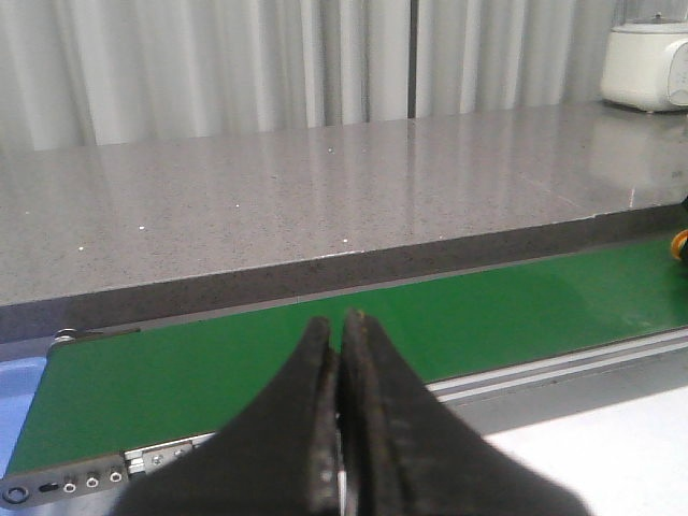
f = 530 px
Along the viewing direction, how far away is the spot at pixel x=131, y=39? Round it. Estimated at 106 centimetres.
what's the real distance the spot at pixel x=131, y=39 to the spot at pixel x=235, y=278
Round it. Close to 73 centimetres.
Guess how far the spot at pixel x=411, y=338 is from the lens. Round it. It's 47 centimetres away.
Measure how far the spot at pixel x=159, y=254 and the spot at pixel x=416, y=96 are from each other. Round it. That's roughly 84 centimetres.
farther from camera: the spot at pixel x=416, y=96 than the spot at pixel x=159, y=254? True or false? True
